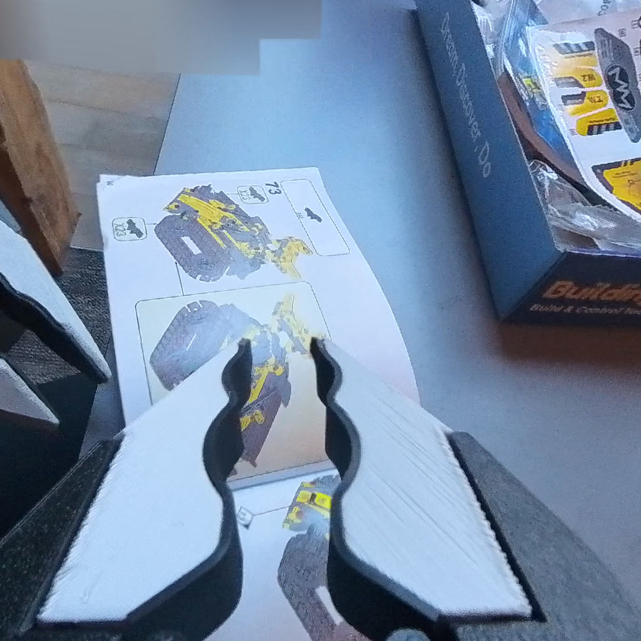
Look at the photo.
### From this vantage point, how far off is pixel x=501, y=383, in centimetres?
24.5 cm

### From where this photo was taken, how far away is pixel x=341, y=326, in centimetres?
22.3 cm

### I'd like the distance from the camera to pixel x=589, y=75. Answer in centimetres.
34.8 cm

